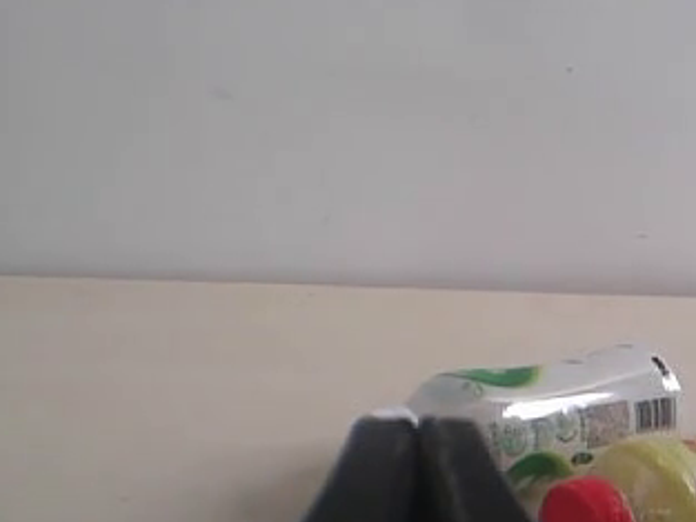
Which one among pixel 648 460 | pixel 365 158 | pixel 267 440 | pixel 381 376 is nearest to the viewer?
pixel 648 460

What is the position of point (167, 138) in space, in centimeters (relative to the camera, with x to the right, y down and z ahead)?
(-11.4, -7.8, 70.0)

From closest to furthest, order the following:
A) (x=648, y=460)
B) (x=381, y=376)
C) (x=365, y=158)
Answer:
(x=648, y=460) → (x=381, y=376) → (x=365, y=158)

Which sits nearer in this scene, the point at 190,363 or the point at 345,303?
the point at 190,363

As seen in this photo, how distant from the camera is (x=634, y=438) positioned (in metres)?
0.51

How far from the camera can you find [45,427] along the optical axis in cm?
55.2

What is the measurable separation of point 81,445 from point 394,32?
32.8 centimetres

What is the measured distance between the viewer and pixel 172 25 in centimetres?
66.8

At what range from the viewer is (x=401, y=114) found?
732mm

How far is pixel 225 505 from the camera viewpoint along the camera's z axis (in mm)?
511

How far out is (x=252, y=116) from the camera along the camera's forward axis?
70.7 centimetres

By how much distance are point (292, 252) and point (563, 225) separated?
0.673ft

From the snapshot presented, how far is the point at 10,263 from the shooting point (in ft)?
2.33

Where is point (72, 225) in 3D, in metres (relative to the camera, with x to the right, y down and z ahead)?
(-0.175, -0.023, 0.710)

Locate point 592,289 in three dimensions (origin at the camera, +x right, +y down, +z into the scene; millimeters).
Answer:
(188, 22, 834)

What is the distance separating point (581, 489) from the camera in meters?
0.48

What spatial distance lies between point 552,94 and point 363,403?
10.82 inches

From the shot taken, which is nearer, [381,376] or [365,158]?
[381,376]

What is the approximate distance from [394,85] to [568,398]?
277 mm

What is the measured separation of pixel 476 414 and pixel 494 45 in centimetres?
31.2

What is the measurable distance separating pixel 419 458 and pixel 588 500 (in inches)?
15.28

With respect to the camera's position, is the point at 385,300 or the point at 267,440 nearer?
the point at 267,440

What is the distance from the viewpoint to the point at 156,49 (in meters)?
0.67
